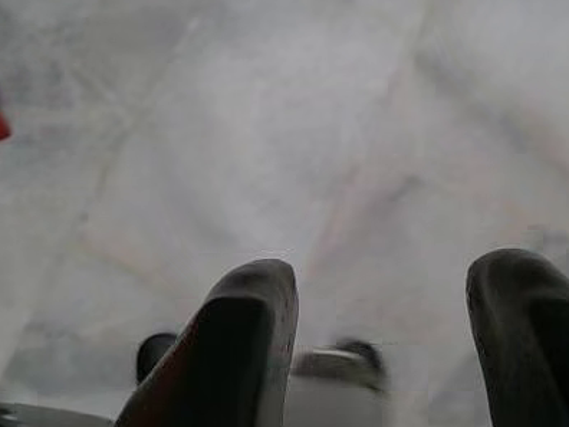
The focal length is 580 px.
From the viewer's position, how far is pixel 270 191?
66.7 cm

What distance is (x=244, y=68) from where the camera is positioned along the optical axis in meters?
0.673

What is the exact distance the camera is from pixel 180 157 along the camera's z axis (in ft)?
2.261

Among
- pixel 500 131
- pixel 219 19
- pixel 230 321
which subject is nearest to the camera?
pixel 230 321

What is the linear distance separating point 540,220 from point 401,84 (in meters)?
0.212

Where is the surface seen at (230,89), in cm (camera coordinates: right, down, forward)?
(-6.0, -14.1, 67.5)

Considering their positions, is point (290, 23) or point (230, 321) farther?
point (290, 23)

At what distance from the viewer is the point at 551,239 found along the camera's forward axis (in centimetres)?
59.9

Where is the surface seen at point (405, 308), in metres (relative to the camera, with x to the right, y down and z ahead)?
(0.133, 0.104, 0.624)

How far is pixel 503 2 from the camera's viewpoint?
0.612 meters

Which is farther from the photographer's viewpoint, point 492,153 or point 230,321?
point 492,153

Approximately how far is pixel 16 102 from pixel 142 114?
0.545 ft

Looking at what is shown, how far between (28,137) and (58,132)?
0.039m

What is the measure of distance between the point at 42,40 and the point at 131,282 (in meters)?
0.325

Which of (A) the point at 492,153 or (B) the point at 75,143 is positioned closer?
(A) the point at 492,153

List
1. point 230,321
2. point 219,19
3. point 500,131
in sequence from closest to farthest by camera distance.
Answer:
point 230,321 → point 500,131 → point 219,19

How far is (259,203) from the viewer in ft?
2.196

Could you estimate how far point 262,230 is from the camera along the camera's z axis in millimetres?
665

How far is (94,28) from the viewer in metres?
0.740

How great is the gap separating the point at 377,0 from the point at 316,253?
11.41 inches

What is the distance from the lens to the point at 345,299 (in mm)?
637

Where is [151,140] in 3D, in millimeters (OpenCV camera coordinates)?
(-155, -86, 701)

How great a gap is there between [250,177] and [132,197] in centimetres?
14.2
